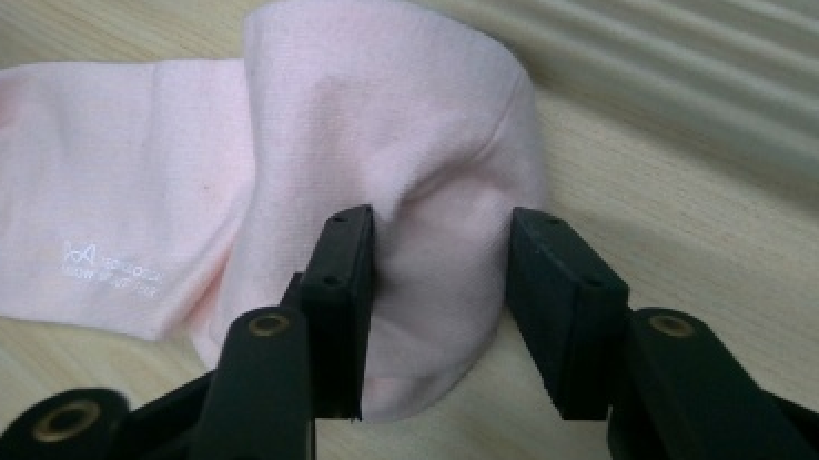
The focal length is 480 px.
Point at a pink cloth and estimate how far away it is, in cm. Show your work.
Position in the image: (145, 181)
Endpoints: (189, 328), (281, 1)
Apparent size = √((281 − 189)² + (328 − 1)²) = 340 px
Real size ≈ 8.3 cm
Distance from the camera = focal length × real size / apparent size = 480 × 8.3 / 340 = 11.7 cm
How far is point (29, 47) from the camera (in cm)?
16.0
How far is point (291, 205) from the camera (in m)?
0.099
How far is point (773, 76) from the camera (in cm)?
10.1
